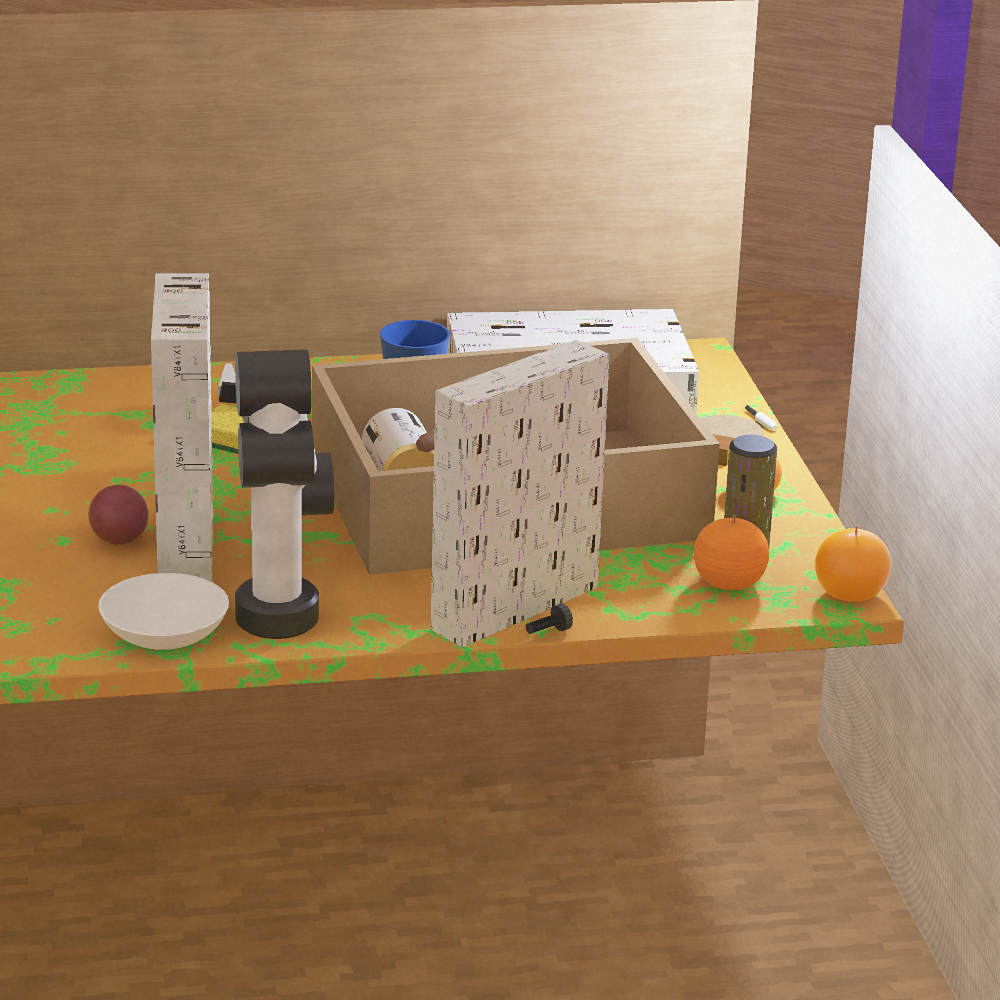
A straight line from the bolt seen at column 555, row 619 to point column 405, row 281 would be 0.7 m long.
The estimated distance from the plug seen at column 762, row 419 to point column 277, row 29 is 0.8 m.
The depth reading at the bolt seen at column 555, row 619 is 3.0 m.
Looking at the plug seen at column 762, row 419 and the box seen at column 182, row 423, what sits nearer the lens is the box.
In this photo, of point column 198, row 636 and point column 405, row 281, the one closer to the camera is point column 198, row 636.
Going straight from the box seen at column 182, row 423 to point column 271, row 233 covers 0.6 m.
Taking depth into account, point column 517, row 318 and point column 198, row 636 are 0.9 m apart.
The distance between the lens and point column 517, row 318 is 3.6 m.
